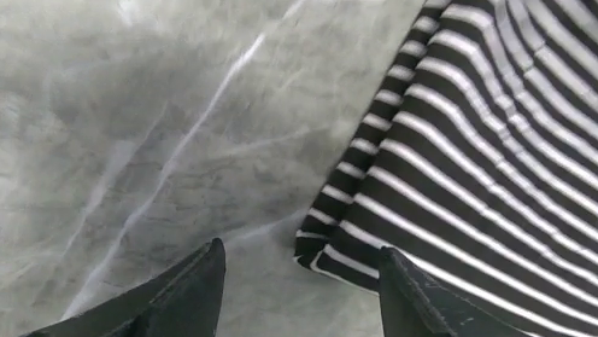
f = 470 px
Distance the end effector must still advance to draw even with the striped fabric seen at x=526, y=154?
around 50 mm
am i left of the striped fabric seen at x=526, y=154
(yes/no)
yes
